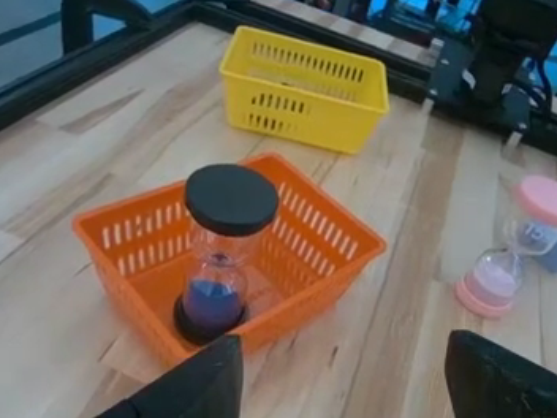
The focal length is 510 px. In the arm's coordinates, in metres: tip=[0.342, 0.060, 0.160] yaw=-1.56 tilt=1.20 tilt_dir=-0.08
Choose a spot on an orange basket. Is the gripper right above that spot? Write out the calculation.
Orange basket: pixel (127, 239)
Going straight down, the gripper lands: below the image
Error right in the image ≈ -0.091 m
Error up in the image ≈ 0.171 m
Image right, in the arm's axes = (cos(yaw), sin(yaw)) = (cos(-1.56), sin(-1.56)) = (0.011, -1.000)
Image up, in the arm's axes = (-sin(yaw), cos(yaw)) = (1.000, 0.011)
Move = error right · image right + error up · image up = -0.091 · (0.011, -1.000) + 0.171 · (1.000, 0.011) = (0.170, 0.093) m
New position = tip + move = (0.342, 0.060) + (0.170, 0.093) = (0.512, 0.153) m
Length of the move = √(0.170² + 0.093²) = 0.194 m
Lined up (within 0.02 m)? 0.194 ≥ 0.02, so no
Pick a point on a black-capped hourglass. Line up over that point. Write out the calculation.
Black-capped hourglass: pixel (219, 255)
Going straight down, the gripper lands: below the image
Error right in the image ≈ -0.035 m
Error up in the image ≈ 0.132 m
Image right, in the arm's axes = (cos(yaw), sin(yaw)) = (cos(-1.56), sin(-1.56)) = (0.011, -1.000)
Image up, in the arm's axes = (-sin(yaw), cos(yaw)) = (1.000, 0.011)
Move = error right · image right + error up · image up = -0.035 · (0.011, -1.000) + 0.132 · (1.000, 0.011) = (0.132, 0.036) m
New position = tip + move = (0.342, 0.060) + (0.132, 0.036) = (0.474, 0.096) m
Length of the move = √(0.132² + 0.036²) = 0.137 m
Lined up to begin with (within 0.02 m)? 0.137 ≥ 0.02, so no
